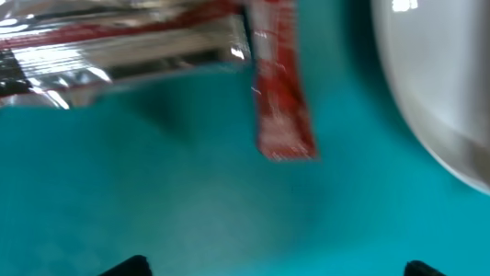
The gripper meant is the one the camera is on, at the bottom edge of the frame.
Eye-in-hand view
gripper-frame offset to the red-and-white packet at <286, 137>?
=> 0.4 cm to the right, then 3.3 cm up, then 3.3 cm forward
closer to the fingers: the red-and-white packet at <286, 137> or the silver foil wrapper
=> red-and-white packet
